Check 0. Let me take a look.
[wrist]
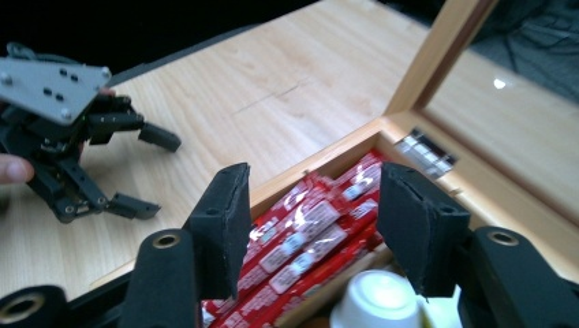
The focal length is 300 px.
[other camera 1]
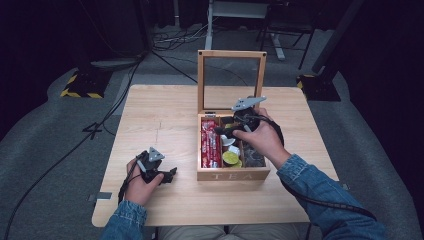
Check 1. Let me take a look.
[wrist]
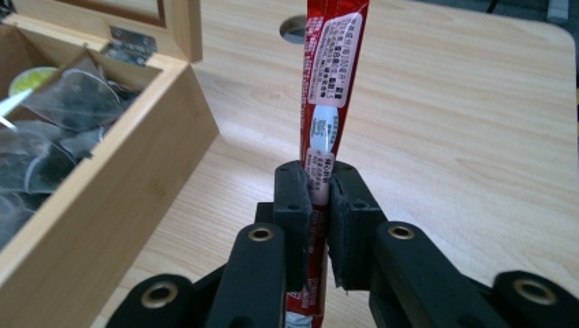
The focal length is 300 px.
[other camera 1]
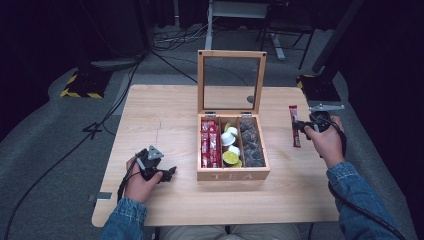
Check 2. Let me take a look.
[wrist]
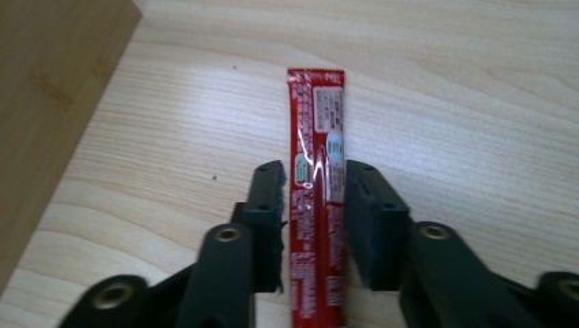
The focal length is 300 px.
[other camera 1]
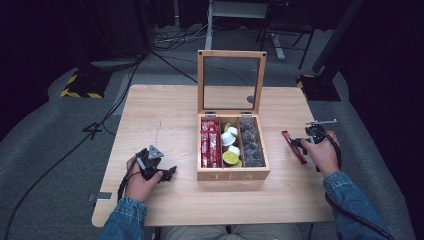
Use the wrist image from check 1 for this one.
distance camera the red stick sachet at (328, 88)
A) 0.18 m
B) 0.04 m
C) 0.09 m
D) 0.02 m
C
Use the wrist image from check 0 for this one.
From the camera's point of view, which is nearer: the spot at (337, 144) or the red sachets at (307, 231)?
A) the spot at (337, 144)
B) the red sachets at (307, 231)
B
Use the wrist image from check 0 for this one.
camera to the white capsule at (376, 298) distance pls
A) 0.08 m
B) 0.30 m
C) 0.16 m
C
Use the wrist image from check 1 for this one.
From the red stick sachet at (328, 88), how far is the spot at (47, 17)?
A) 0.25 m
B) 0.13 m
A
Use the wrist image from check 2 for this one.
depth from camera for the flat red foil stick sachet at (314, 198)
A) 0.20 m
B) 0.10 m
B
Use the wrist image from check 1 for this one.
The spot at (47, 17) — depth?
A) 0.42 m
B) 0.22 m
B
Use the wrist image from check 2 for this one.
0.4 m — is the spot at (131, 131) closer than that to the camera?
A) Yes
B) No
A
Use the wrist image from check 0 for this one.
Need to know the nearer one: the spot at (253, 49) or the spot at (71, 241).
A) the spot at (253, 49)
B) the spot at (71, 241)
B
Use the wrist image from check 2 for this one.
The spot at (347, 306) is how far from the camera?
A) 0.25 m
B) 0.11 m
B
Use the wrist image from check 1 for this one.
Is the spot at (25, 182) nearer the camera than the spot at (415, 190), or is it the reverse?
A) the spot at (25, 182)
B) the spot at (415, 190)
A
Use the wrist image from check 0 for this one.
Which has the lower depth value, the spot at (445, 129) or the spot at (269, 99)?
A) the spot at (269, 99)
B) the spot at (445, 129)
B
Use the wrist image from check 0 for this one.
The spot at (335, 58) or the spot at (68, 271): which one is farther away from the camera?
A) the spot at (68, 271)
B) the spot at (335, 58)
B
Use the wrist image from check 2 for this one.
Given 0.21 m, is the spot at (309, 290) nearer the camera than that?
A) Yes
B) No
A
